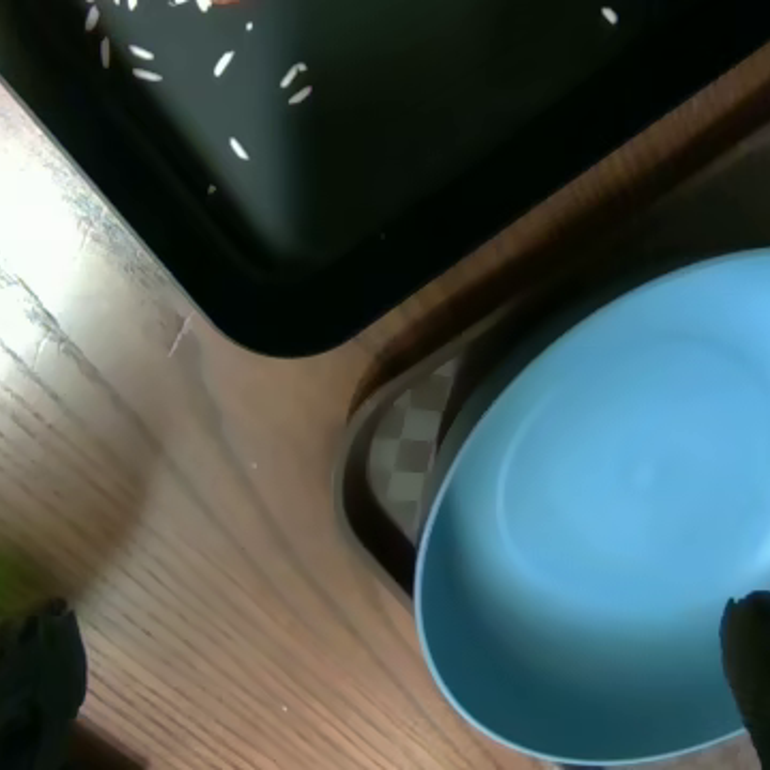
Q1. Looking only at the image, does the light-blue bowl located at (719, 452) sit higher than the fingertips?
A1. yes

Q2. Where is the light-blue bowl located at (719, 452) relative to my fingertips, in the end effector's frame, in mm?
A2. right by 125, down by 70, forward by 161

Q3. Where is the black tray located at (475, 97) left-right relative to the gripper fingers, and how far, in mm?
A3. right by 22

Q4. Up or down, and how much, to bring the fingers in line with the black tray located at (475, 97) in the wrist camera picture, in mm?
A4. up by 59

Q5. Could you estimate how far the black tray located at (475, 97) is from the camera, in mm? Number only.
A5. 200

